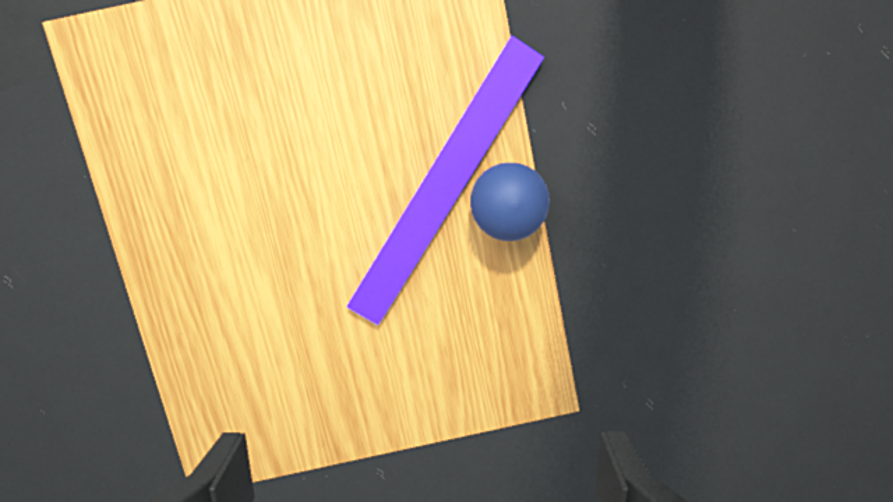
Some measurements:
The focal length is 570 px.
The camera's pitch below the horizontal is 80°.
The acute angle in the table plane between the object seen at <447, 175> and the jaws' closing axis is 58°.
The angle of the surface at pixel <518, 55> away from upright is 90°.
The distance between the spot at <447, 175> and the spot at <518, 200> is 7.5 cm.
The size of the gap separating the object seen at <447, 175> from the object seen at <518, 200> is 1.0 cm.
